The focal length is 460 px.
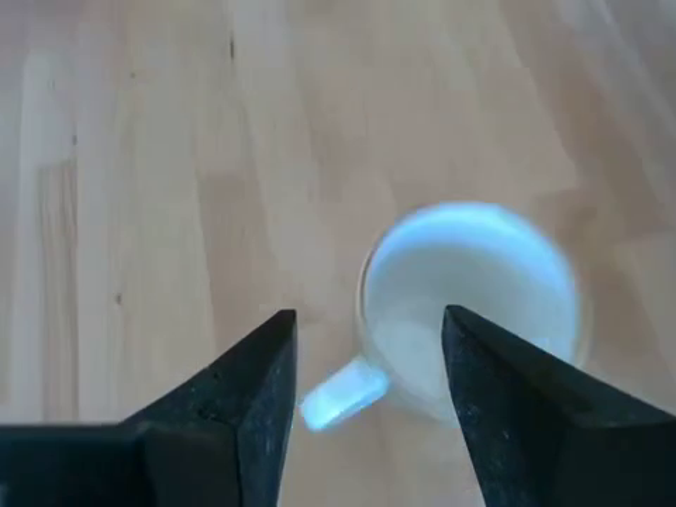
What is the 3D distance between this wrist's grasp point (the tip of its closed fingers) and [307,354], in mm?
199

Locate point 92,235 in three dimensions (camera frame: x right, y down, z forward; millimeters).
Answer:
(-184, -13, 336)

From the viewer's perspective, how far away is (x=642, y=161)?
353mm

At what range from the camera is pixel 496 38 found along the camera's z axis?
402 mm

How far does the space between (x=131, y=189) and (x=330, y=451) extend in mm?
242

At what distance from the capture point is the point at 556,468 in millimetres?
63

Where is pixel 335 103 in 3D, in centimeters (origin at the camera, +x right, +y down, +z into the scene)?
(-0.2, -12.4, 37.8)

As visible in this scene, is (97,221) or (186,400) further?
(97,221)

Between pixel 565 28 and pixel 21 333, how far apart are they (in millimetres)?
500

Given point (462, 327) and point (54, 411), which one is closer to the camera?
point (462, 327)

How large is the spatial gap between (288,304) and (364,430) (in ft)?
0.312

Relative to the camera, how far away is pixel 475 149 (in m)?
0.359

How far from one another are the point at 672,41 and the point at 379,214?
1.000 ft

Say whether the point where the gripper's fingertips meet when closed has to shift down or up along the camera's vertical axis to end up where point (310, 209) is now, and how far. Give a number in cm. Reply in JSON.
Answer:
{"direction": "up", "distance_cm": 5.2}

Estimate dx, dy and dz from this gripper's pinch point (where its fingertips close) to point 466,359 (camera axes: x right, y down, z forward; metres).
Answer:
(0.017, 0.002, -0.019)

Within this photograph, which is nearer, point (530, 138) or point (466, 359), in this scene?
point (466, 359)

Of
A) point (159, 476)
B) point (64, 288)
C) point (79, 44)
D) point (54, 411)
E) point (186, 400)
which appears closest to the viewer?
point (159, 476)

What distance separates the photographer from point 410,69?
15.39 inches

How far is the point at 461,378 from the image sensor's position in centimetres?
9.4

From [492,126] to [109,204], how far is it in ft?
1.005

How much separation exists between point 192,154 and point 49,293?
0.146 m

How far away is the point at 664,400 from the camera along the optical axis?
0.946 feet

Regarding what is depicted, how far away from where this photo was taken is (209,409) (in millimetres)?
61

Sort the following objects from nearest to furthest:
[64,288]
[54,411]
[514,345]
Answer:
[514,345]
[54,411]
[64,288]

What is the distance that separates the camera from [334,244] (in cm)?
33.1

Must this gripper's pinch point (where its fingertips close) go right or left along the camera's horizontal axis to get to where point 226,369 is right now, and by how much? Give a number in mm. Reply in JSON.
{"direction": "left", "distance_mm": 26}

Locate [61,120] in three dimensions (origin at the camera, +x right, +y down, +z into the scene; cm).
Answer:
(-23.4, -11.2, 37.8)
